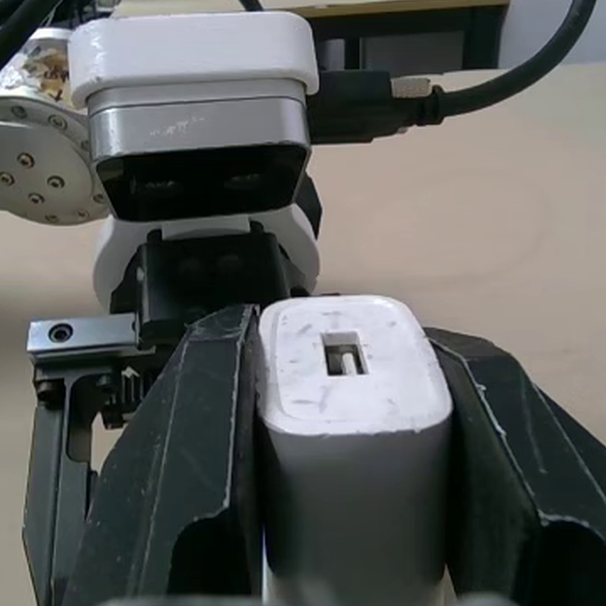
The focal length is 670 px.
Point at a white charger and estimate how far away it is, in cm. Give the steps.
Position in the image: (357, 405)
Opposite edges: (265, 477), (444, 477)
Size in pixels = 444 − 265 = 179 px
Real size ≈ 2.0 cm
Depth = focal length × real size / size in pixels = 670 × 2.0 / 179 = 7.5 cm
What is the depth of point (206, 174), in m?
0.139
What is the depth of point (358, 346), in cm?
8.5
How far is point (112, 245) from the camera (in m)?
0.182
